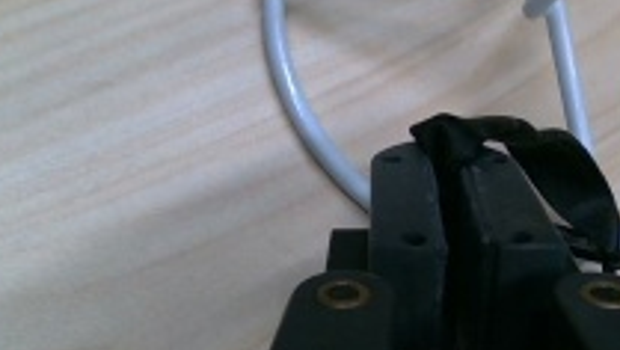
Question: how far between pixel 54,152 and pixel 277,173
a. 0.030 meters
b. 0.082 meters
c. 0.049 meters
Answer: c

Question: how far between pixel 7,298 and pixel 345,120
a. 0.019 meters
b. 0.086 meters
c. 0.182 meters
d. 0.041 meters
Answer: b

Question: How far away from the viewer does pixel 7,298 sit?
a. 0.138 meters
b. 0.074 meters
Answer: a

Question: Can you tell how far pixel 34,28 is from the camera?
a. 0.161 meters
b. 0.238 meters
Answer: a

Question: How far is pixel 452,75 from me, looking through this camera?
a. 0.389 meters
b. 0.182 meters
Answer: b

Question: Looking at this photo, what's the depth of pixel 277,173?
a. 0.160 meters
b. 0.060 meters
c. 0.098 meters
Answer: a

